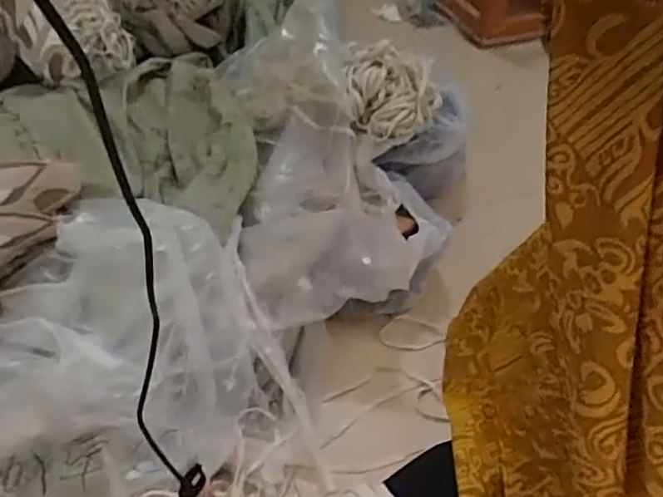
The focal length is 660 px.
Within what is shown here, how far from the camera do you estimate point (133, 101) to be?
39.50 inches

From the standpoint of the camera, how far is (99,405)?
2.341 feet

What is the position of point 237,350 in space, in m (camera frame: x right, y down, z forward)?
(-0.112, 0.121, 0.786)

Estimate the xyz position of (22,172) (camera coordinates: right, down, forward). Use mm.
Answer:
(-371, -91, 792)

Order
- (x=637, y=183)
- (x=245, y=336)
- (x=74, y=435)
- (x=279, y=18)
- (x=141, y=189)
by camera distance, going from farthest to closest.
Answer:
1. (x=279, y=18)
2. (x=141, y=189)
3. (x=245, y=336)
4. (x=74, y=435)
5. (x=637, y=183)

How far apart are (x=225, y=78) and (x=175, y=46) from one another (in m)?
0.204

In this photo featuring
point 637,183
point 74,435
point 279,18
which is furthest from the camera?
point 279,18

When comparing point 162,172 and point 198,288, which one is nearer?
point 198,288

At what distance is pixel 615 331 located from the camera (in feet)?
0.728

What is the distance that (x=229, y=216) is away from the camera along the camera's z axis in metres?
0.869

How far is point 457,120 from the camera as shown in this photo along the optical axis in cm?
104.2

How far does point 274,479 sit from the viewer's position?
745mm

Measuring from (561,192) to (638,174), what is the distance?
2.6cm

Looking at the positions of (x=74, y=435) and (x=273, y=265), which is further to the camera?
(x=273, y=265)

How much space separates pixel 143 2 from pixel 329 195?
563 mm

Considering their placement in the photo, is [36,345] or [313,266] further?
[313,266]

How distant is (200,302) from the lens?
2.556 ft

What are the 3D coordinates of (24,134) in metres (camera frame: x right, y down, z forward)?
(-0.436, -0.162, 0.939)

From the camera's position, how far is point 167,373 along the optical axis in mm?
738

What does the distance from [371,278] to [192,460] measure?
0.298 metres

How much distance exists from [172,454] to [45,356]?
17.7 centimetres

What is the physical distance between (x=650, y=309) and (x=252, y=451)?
1.996 feet

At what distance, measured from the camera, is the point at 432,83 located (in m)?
1.013
